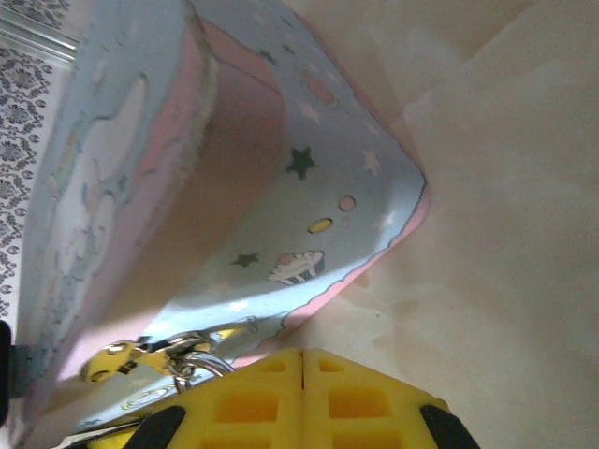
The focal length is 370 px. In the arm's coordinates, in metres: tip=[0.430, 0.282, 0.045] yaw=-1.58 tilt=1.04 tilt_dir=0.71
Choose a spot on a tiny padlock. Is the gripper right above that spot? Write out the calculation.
Tiny padlock: pixel (192, 350)
Going straight down, the gripper lands at: (377, 359)
Offset right in the image ~ -0.040 m
Offset up in the image ~ 0.003 m
Image right, in the arm's axes = (cos(yaw), sin(yaw)) = (cos(-1.58), sin(-1.58)) = (-0.009, -1.000)
Image up, in the arm's axes = (-sin(yaw), cos(yaw)) = (1.000, -0.009)
Move = offset right * image right + offset up * image up = -0.040 * (-0.009, -1.000) + 0.003 * (1.000, -0.009) = (0.003, 0.040) m
Target = tip + move = (0.430, 0.282) + (0.003, 0.040) = (0.433, 0.322) m
Distance to move = sqrt(0.003**2 + 0.040**2) = 0.040 m
Lined up (within 0.02 m)? 0.040 >= 0.02, so no
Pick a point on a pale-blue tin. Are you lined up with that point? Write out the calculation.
Pale-blue tin: pixel (309, 168)
Going straight down, the gripper lands at: (377, 359)
Offset right in the image ~ 0.023 m, ignoring height (the point only appears left of the landing spot because of the viewpoint)
Offset up in the image ~ 0.041 m
Image right, in the arm's axes = (cos(yaw), sin(yaw)) = (cos(-1.58), sin(-1.58)) = (-0.009, -1.000)
Image up, in the arm's axes = (-sin(yaw), cos(yaw)) = (1.000, -0.009)
Move = offset right * image right + offset up * image up = 0.023 * (-0.009, -1.000) + 0.041 * (1.000, -0.009) = (0.041, -0.023) m
Target = tip + move = (0.430, 0.282) + (0.041, -0.023) = (0.471, 0.259) m
Distance to move = sqrt(0.041**2 + (-0.023)**2) = 0.047 m
Lined up (within 0.02 m)? 0.047 >= 0.02, so no
